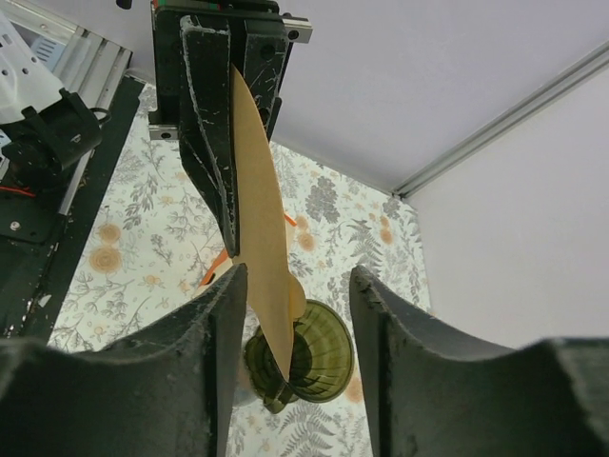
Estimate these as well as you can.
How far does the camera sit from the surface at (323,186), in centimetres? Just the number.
83.1
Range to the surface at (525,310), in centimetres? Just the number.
68.2
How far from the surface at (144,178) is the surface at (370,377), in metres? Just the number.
0.575
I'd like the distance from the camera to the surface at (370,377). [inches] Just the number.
4.2
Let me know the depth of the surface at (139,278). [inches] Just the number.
20.7
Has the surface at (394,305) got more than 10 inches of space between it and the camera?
nope
